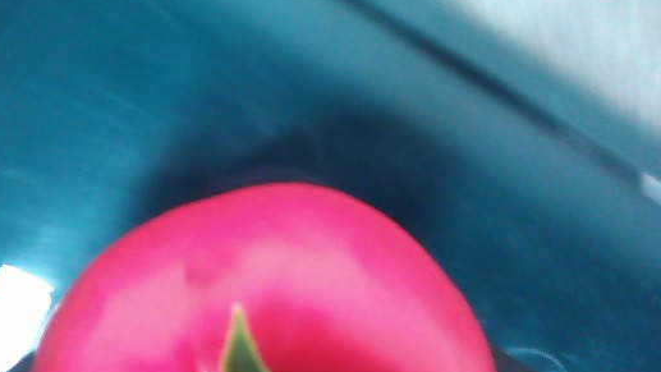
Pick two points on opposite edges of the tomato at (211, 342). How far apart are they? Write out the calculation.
Physical size ≈ 6.1 cm
Opposite edges: (39, 349), (482, 332)
Size in the image = √((482 - 39)² + (349 - 332)²) = 443 px
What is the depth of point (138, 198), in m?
0.13
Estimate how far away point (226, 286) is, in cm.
7.2
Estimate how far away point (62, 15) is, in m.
0.13
